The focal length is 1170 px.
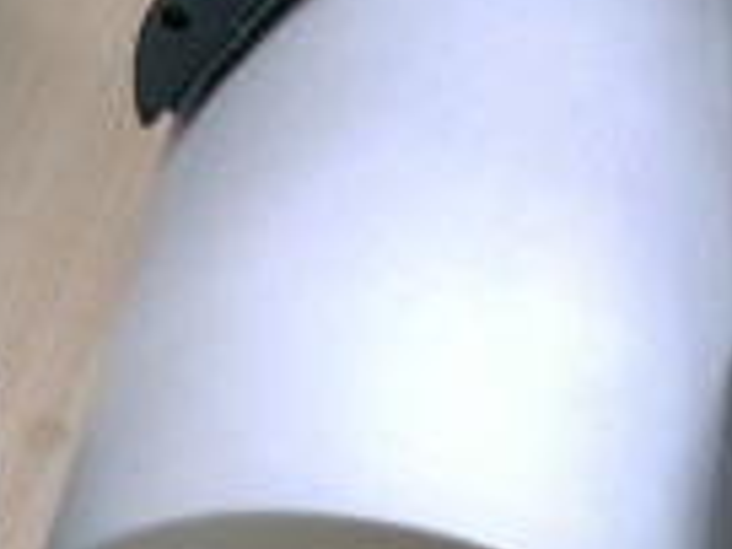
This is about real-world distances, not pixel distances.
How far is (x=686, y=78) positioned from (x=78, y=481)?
68mm

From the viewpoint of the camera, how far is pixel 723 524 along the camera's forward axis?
86 mm

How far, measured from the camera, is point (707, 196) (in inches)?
4.18

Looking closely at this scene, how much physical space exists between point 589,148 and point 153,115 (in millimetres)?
46

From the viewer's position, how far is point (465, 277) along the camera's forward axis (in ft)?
0.28

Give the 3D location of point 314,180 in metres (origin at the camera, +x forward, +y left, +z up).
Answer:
(0.096, 0.004, 0.008)

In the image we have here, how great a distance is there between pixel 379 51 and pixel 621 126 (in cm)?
2.2

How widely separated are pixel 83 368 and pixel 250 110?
82 millimetres

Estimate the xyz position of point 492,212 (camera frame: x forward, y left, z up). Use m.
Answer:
(0.092, -0.009, 0.005)

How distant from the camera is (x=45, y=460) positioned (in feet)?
0.55

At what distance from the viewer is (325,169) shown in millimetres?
97

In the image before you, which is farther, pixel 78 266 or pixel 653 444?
pixel 78 266

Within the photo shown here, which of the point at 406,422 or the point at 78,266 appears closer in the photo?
the point at 406,422

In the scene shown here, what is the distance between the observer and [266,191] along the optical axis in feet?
0.32

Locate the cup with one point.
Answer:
(427, 368)

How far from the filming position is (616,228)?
0.10 metres

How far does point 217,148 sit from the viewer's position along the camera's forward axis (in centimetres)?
10.7
